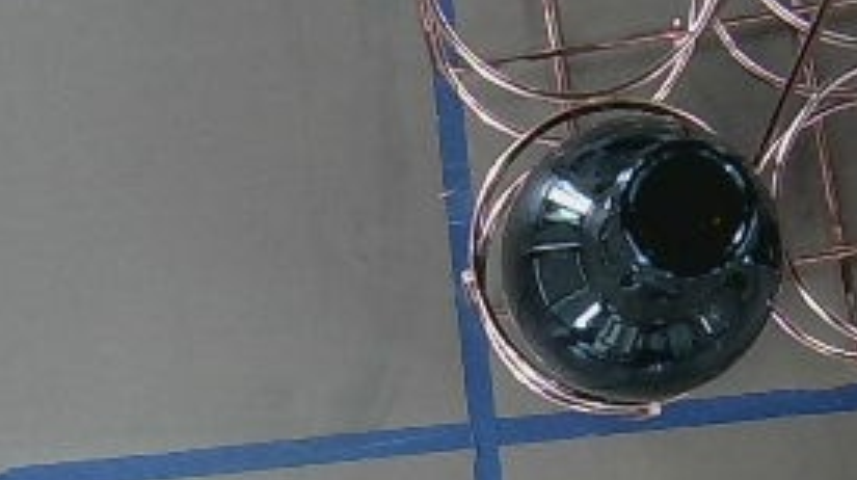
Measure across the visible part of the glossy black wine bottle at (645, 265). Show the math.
Real size ≈ 7.0 cm
Opposite edges: (514, 200), (762, 324)
Size in the image = √((762 − 514)² + (324 − 200)²) = 277 px
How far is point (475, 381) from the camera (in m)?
0.523
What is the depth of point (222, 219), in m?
0.523
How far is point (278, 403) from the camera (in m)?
0.524
